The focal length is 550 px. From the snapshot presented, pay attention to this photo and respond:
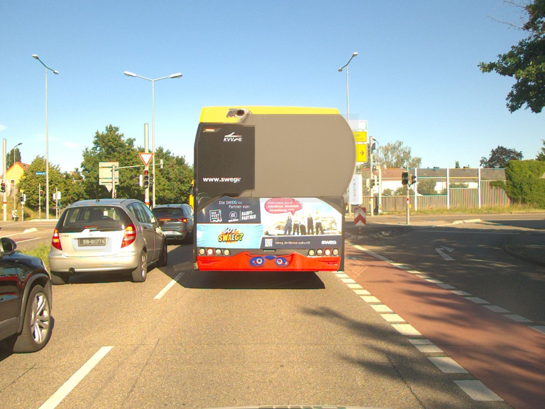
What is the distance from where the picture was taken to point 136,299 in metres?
8.79

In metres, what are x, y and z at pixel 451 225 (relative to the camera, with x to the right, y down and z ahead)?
(10.21, 1.13, 31.36)

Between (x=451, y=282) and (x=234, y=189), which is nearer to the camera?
(x=234, y=189)

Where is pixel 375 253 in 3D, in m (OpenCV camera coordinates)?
(3.13, 1.40, 16.64)

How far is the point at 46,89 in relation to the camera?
44.3 metres

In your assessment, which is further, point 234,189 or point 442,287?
point 442,287

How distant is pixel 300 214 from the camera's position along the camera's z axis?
9.05 m

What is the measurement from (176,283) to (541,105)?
10.2m

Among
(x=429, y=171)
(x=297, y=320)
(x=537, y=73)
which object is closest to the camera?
(x=297, y=320)

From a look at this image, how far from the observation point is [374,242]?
20.6 metres

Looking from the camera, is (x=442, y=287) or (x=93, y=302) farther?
(x=442, y=287)

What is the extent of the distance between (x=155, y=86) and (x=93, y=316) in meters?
27.2

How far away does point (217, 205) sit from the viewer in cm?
905

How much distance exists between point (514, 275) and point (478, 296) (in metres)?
3.27

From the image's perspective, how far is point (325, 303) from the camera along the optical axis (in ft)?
27.7

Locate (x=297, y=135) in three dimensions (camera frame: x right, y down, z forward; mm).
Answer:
(407, -1077, 9049)

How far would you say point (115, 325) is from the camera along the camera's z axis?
274 inches

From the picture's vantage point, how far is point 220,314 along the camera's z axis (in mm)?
7627

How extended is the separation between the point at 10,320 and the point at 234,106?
16.7 ft

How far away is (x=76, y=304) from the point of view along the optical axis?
852cm

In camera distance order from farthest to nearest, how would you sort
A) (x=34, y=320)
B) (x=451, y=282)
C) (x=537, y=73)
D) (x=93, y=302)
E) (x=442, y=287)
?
(x=537, y=73), (x=451, y=282), (x=442, y=287), (x=93, y=302), (x=34, y=320)

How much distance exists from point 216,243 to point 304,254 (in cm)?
145

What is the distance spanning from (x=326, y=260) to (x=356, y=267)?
4170mm
